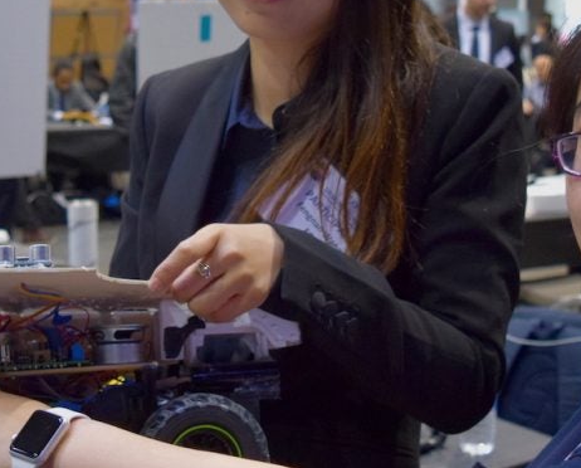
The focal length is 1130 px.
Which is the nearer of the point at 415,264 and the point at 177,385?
the point at 177,385

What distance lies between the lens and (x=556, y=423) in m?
3.12

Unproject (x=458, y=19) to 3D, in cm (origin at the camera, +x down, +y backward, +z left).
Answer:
(-136, -721, -107)

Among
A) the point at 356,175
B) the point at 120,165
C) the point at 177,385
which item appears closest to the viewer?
the point at 177,385

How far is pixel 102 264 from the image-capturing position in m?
6.31

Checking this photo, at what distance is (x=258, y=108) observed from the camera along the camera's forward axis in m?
1.02

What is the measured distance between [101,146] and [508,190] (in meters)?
7.45

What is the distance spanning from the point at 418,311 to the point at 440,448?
1.55 m

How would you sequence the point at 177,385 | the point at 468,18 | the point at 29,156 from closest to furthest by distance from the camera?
the point at 177,385 → the point at 29,156 → the point at 468,18

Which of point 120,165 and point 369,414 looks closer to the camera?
point 369,414

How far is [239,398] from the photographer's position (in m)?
0.76

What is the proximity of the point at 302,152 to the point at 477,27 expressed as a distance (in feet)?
20.8

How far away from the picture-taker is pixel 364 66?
3.14 feet

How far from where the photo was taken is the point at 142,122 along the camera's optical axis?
1.13m

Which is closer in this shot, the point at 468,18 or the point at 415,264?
the point at 415,264

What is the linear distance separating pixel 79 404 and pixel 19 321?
66 millimetres

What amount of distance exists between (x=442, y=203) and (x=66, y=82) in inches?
356

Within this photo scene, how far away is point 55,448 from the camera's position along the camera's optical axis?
0.66m

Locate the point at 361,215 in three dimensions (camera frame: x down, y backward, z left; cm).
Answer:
(-1, -91, -6)

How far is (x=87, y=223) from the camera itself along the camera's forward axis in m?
2.92

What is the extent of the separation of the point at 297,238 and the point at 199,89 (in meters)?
0.35

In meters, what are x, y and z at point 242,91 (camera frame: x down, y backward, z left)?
(-0.13, -1.03, 0.04)

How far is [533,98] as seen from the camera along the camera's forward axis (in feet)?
27.7
